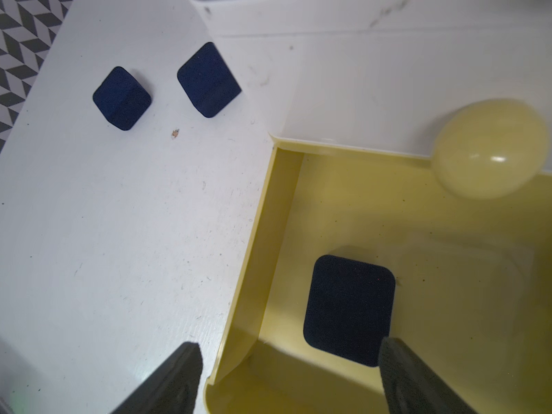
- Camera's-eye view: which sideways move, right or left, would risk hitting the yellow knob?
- Right.
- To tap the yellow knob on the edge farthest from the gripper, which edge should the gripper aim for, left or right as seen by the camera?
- Right.
